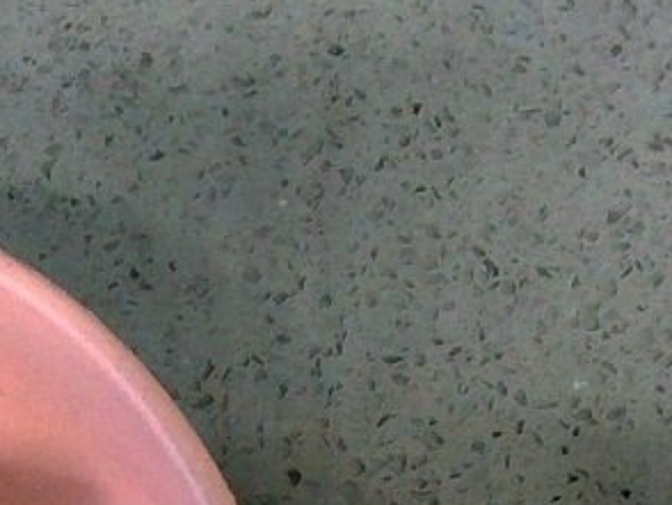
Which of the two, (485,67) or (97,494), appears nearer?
(97,494)

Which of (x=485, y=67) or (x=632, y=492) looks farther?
(x=485, y=67)

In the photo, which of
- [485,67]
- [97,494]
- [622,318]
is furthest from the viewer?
[485,67]

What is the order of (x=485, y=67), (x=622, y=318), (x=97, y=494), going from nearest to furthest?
(x=97, y=494) → (x=622, y=318) → (x=485, y=67)

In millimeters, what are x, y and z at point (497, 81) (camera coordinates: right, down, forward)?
(29, -31, 174)

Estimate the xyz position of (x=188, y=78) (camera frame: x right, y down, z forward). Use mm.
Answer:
(-28, -32, 174)

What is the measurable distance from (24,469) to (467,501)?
2.64 inches

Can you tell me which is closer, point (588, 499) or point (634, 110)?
point (588, 499)

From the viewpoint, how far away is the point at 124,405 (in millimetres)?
91

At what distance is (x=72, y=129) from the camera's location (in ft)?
0.556

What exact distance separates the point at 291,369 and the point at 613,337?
5.3cm

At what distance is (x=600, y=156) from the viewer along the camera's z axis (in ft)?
0.547

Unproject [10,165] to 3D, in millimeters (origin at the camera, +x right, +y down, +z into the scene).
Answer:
(-60, -16, 166)

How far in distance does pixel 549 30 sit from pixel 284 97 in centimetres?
5.1

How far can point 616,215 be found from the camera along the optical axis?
16.1 cm

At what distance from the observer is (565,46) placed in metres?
0.177

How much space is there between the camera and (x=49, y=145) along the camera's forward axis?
0.168 meters

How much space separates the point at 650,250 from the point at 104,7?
11.1 centimetres

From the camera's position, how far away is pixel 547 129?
16.9cm

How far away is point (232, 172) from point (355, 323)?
36 millimetres

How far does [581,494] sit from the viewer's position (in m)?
0.139

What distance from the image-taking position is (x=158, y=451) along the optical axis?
0.089 meters

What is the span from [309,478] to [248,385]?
19mm
